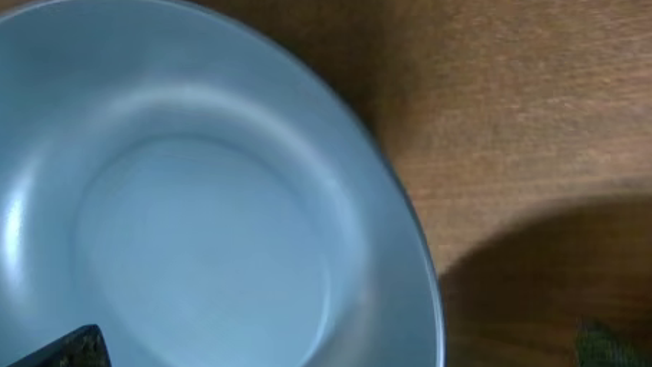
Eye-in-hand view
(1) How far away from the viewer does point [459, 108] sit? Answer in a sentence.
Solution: The distance from the camera to point [459, 108] is 15.8 cm.
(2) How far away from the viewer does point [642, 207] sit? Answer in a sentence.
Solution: The distance from the camera to point [642, 207] is 15.0 cm.
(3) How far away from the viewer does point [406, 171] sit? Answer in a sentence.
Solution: The distance from the camera to point [406, 171] is 16.6 cm.
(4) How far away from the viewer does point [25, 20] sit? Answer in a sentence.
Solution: The distance from the camera to point [25, 20] is 14.4 cm.
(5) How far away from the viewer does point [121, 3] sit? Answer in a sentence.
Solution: The distance from the camera to point [121, 3] is 13.5 cm.
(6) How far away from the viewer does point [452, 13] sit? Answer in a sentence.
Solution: The distance from the camera to point [452, 13] is 15.5 cm.
